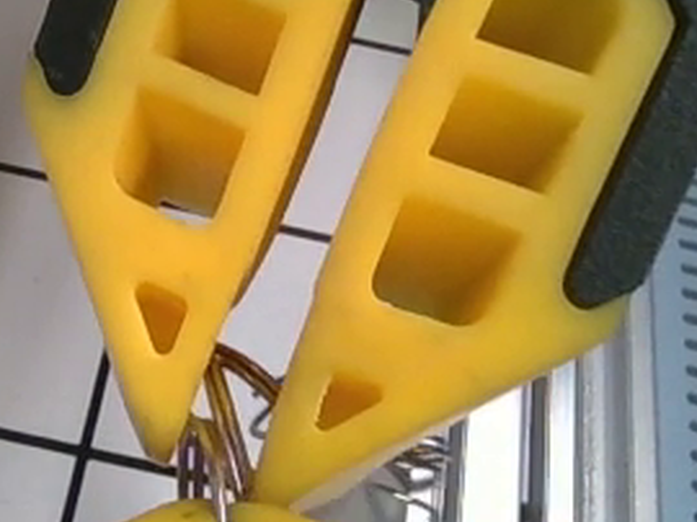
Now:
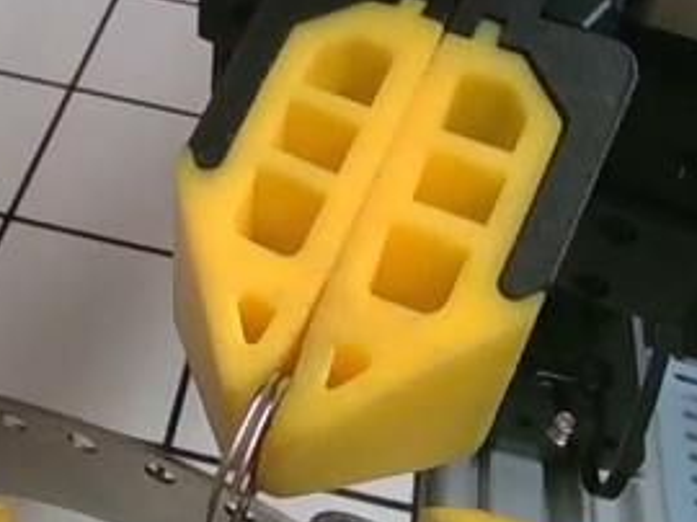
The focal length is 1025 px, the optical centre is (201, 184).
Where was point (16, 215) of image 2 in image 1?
out of view
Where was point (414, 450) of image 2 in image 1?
moved
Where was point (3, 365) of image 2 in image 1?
out of view
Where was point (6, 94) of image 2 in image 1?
out of view
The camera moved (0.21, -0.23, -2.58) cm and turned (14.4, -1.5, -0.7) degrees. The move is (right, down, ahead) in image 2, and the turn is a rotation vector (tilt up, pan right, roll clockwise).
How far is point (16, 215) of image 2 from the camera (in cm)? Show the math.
In image 1: out of view, so can't triangulate
Estimated depth ≈ 48.1 cm
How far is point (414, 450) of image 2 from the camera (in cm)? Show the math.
In image 1: it moved, so can't triangulate
Estimated depth ≈ 13.4 cm
